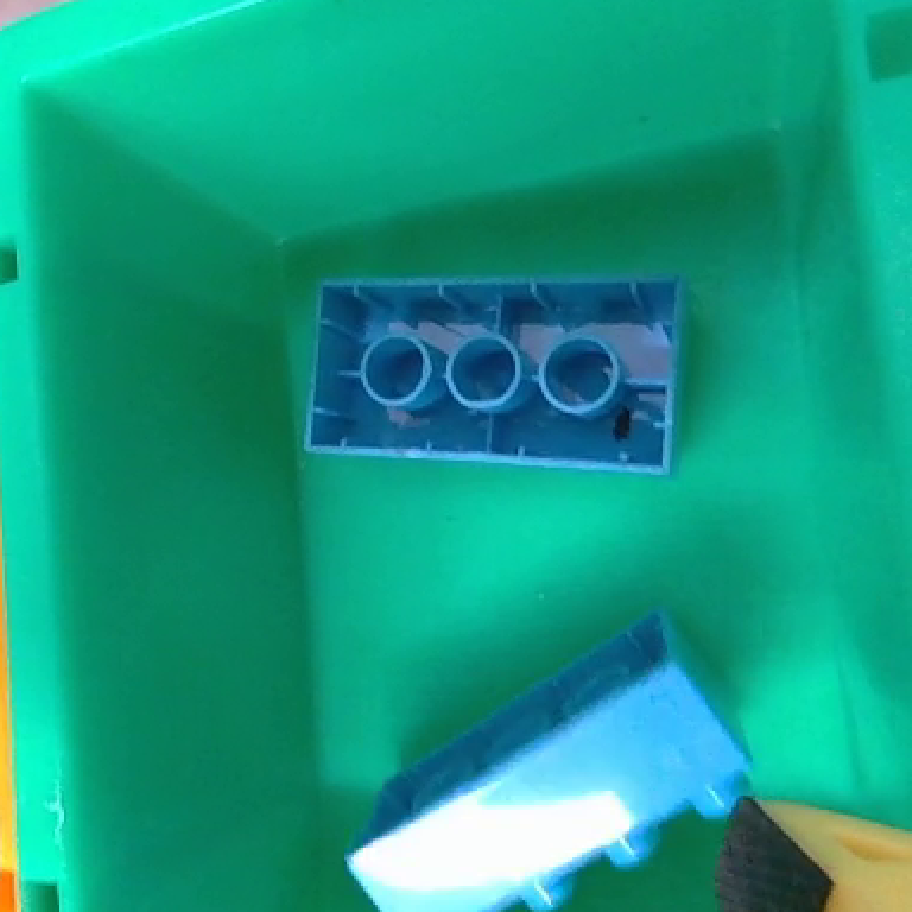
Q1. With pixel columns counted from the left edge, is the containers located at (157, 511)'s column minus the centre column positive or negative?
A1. negative

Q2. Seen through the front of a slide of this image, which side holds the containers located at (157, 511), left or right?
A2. left

